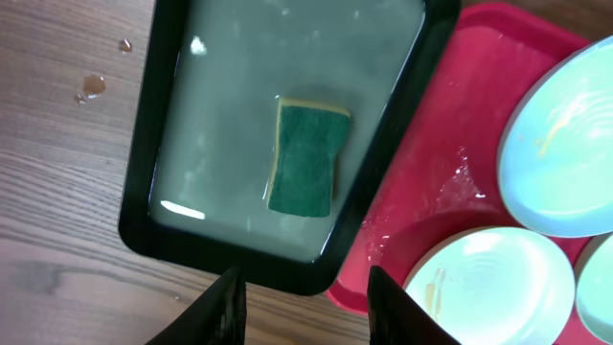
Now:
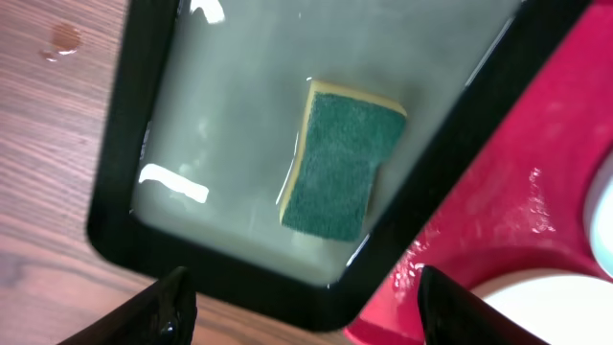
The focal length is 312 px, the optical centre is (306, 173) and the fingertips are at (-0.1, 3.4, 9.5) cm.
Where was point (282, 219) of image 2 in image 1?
[268, 205]
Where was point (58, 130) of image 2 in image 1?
[89, 155]
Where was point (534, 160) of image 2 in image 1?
[457, 141]
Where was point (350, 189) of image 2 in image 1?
[315, 175]
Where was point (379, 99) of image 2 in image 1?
[328, 106]
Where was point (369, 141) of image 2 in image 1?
[324, 138]
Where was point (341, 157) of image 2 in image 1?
[306, 152]
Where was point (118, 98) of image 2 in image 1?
[140, 123]
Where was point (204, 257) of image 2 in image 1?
[210, 247]
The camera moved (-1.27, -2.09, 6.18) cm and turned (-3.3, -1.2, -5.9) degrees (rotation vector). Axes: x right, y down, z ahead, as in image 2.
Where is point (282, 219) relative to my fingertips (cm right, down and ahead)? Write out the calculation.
Same point in image 1: (268, 205)
Lens distortion: small
With the camera's turn undone = (268, 205) rotated by (3.3, 1.2, 5.9) degrees = (273, 183)
Shift in y = 183 - 219 = -36 px
Pixels from centre = 183 - 173 = 10 px
Depth = (focal length · move down - pixels from centre · move ahead) / shift = (312 · (-2.09) - 10 · 6.18) / (-36) = (-652.08 - 61.8) / (-36) = -713.88 / (-36) = 19.8 cm
Right of the camera = (x - centre x) · depth / focal length = (282 - 306) · 19.8 / 312 = -1.5 cm
Down from the camera = (y - centre y) · depth / focal length = (219 - 173) · 19.8 / 312 = 2.9 cm
Offset = (right, down, depth) - fingertips = (-1.5, 2.9, 19.8) - (-0.1, 3.4, 9.5) = (-1.4, -0.5, 10.3) cm
Is that point where the fingertips would close? no
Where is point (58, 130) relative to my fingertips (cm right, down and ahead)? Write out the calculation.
Same point in image 1: (89, 155)
Lens distortion: small
With the camera's turn undone = (89, 155) rotated by (3.3, 1.2, 5.9) degrees = (101, 116)
Shift in x = 101 - 58 = 43 px
Pixels from centre = 101 - 306 = -205 px
Depth = (focal length · move right - pixels from centre · move ahead) / shift = (312 · (-1.27) - (-205) · 6.18) / 43 = (-396.24 - (-1266.9)) / 43 = 870.66 / 43 = 20.2 cm
Right of the camera ≈ -16.3 cm
Down from the camera ≈ -2.8 cm
Offset = (right, down, depth) - fingertips = (-16.3, -2.8, 20.2) - (-0.1, 3.4, 9.5) = (-16.2, -6.2, 10.7) cm
Is that point where the fingertips would close? no
